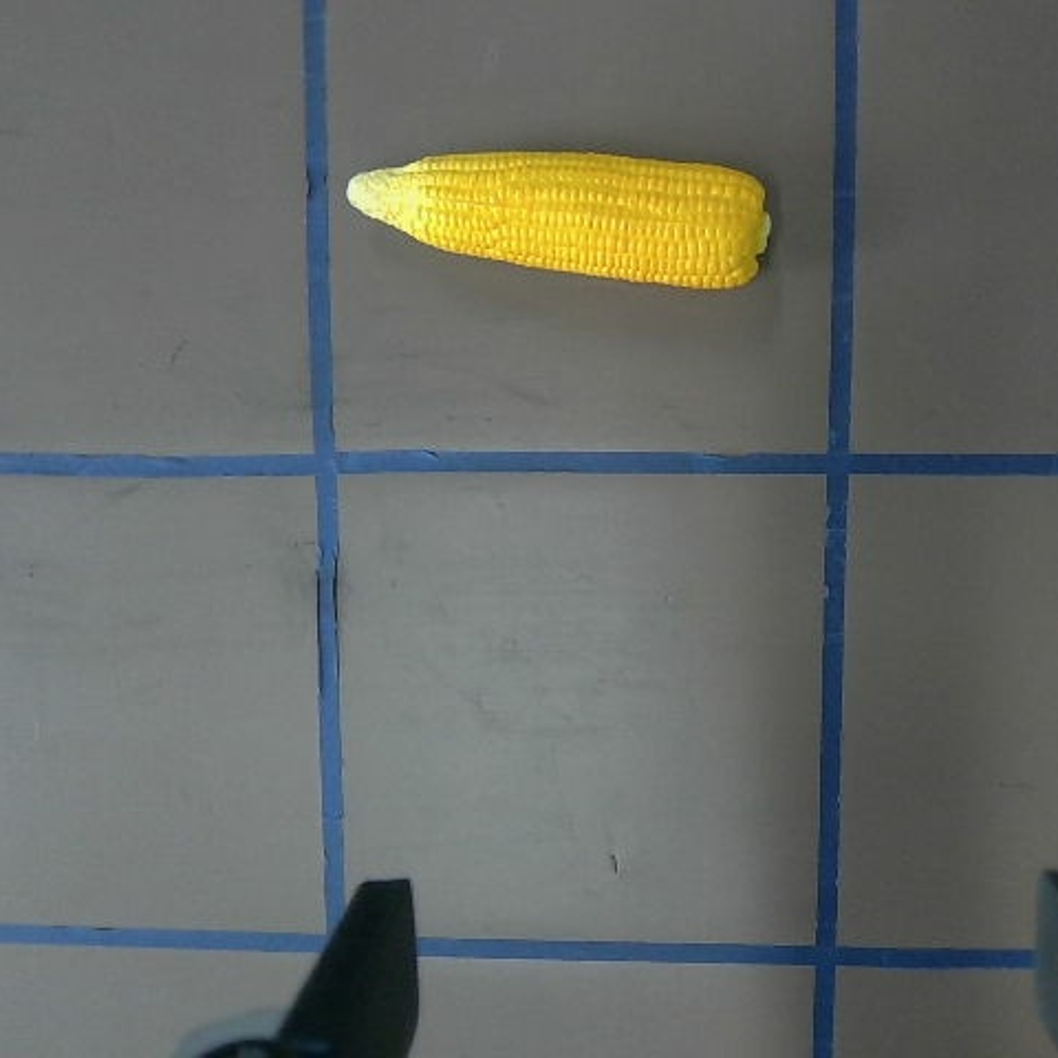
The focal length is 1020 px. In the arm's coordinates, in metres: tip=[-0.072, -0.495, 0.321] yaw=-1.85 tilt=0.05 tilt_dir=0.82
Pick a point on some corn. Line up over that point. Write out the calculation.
Corn: at (596, 214)
Spot straight below the gripper: (699, 600)
Offset right in the image ≈ -0.042 m
Offset up in the image ≈ 0.168 m
Image right, in the arm's axes = (cos(yaw), sin(yaw)) = (cos(-1.85), sin(-1.85)) = (-0.276, -0.961)
Image up, in the arm's axes = (-sin(yaw), cos(yaw)) = (0.961, -0.276)
Move = offset right * image right + offset up * image up = -0.042 * (-0.276, -0.961) + 0.168 * (0.961, -0.276) = (0.173, -0.006) m
New position = tip + move = (-0.072, -0.495) + (0.173, -0.006) = (0.101, -0.501) m
Length of the move = sqrt(0.173^2 + (-0.006)^2) = 0.173 m
Lined up already (within 0.02 m)? 0.173 >= 0.02, so no
